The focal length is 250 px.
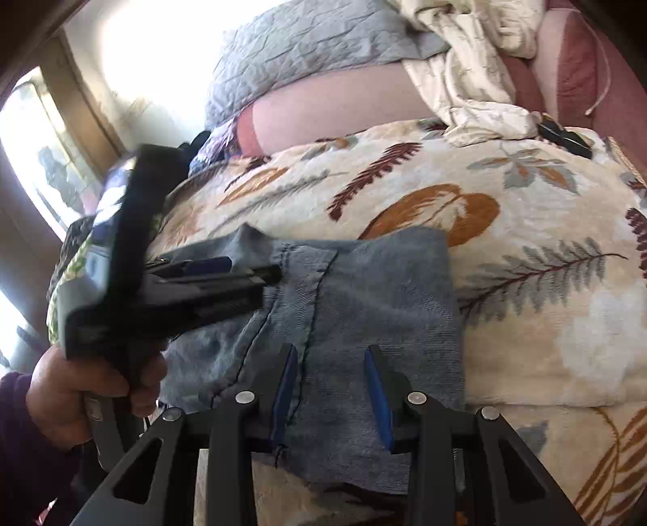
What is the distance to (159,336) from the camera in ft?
0.328

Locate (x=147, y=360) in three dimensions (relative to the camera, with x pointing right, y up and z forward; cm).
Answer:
(-9.5, -3.9, 10.1)

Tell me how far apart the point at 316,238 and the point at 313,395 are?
185 mm

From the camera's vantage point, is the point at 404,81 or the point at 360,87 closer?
the point at 404,81

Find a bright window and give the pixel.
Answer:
(37, 149)

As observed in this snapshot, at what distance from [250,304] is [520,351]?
0.590 feet

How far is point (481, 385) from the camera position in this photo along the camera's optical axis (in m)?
0.123

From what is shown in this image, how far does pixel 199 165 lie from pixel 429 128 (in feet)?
2.169

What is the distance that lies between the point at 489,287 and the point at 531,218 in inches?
4.25

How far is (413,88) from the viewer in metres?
0.372

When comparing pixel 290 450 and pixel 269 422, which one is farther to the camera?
pixel 290 450

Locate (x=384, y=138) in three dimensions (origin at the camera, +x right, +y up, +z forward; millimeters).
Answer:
(109, 283, 412)

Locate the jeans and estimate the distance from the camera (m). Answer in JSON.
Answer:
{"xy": [376, 291], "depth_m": 0.185}

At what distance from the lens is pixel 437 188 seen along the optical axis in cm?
26.2

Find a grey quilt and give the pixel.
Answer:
[306,44]

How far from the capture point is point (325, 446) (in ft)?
0.398

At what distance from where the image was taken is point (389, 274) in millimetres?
188

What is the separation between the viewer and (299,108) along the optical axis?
48.4 centimetres

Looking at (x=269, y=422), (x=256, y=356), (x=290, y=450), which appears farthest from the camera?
(x=256, y=356)

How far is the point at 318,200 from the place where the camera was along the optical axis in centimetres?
33.5
